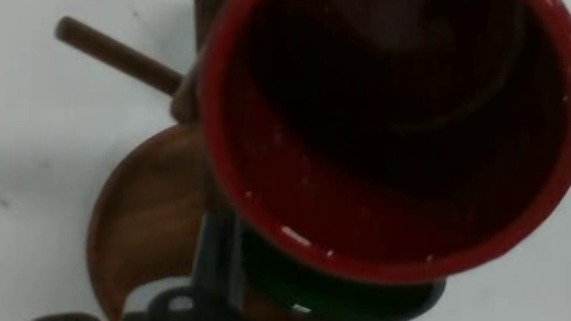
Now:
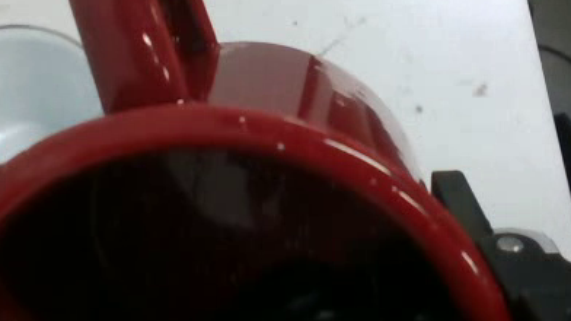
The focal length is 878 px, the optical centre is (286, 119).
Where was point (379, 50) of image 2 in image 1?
out of view
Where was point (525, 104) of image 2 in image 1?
out of view
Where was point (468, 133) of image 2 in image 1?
out of view
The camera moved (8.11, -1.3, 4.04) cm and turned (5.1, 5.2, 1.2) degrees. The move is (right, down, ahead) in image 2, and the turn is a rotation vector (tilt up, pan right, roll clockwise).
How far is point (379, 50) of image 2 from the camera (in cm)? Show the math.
Match in image 1: out of view, so can't triangulate
Estimated depth ≈ 56.4 cm
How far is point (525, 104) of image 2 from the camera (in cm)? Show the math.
Match in image 1: out of view, so can't triangulate
Estimated depth ≈ 55.6 cm
